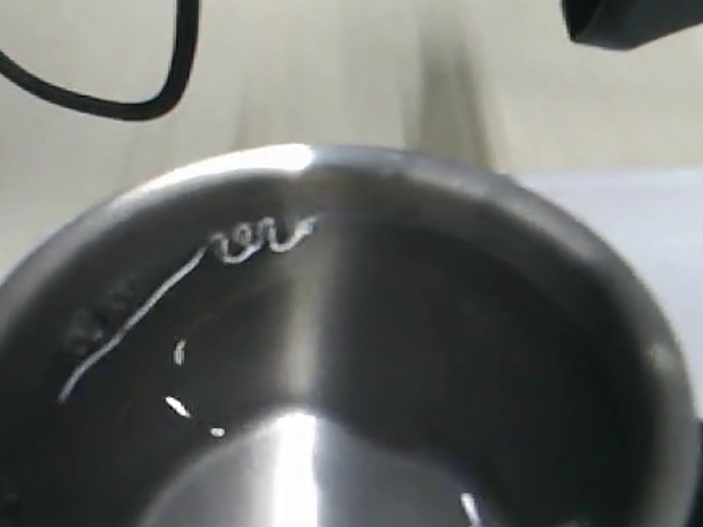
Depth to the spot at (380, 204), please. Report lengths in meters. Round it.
0.10 meters
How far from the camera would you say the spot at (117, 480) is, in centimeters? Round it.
10 centimeters
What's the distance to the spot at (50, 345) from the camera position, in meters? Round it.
0.09 meters
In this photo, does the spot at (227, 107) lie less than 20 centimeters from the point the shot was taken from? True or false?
False
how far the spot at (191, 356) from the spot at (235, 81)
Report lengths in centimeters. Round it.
20 centimeters
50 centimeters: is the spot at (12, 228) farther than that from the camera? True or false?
False
